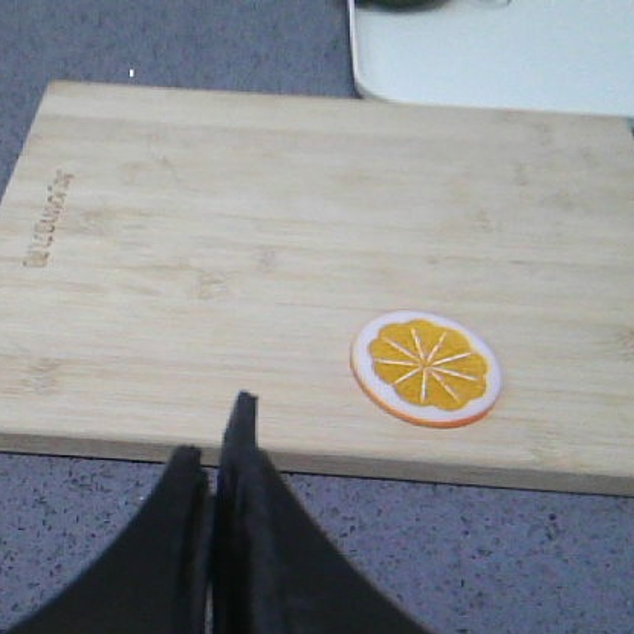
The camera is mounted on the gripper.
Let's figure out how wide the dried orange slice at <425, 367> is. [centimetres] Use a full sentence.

The width across the dried orange slice at <425, 367> works out to 5.8 cm.

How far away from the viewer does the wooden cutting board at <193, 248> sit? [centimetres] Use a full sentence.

The range from the camera to the wooden cutting board at <193, 248> is 34.6 cm.

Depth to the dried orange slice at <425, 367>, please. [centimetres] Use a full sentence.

The camera sees the dried orange slice at <425, 367> at a depth of 29.7 cm.

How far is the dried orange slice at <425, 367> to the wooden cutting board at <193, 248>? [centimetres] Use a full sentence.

As the crow flies, the dried orange slice at <425, 367> to the wooden cutting board at <193, 248> is 11.9 cm.

